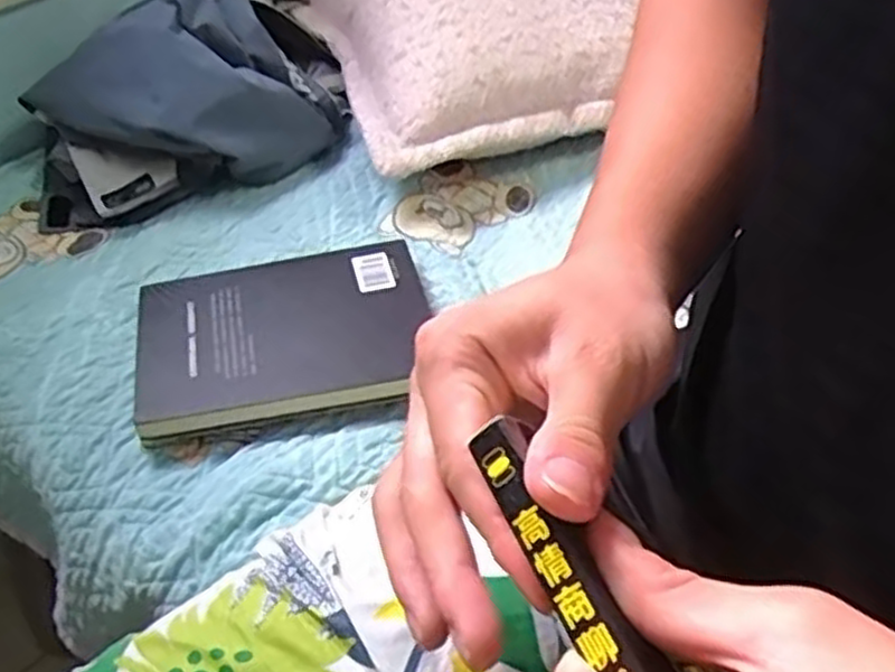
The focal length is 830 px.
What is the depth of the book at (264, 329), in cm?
59.2
